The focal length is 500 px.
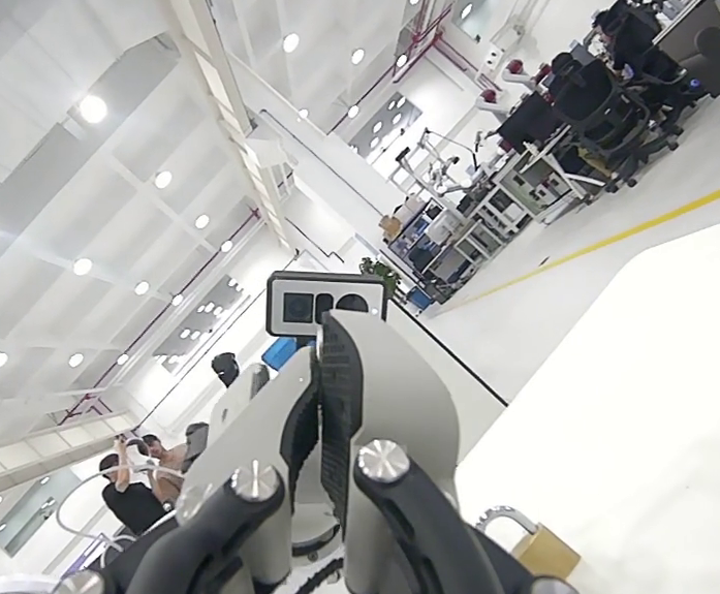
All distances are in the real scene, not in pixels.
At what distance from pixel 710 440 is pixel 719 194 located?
2.872 meters

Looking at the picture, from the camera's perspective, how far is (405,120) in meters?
6.976

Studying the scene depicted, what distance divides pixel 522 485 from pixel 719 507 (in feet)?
0.626

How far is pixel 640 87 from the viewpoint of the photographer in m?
4.407

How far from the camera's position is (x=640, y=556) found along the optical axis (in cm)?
27.4

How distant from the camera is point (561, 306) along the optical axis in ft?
10.633

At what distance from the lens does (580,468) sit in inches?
15.26

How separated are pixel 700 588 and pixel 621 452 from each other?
135 millimetres

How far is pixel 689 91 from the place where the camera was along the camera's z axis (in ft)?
14.433

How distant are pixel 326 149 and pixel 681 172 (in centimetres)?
336.2

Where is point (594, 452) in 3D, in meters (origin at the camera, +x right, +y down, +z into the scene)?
(0.181, 0.119, 0.387)

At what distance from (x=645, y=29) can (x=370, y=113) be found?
347.3 centimetres

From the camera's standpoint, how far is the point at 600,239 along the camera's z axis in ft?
12.503

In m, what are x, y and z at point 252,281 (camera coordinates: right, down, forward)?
(-1.388, -0.223, 6.551)

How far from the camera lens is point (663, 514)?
285 millimetres

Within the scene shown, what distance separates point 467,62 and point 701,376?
7570 millimetres

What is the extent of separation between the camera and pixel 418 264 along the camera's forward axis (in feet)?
20.173

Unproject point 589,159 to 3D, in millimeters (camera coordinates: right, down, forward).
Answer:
(1970, -1170, 4558)
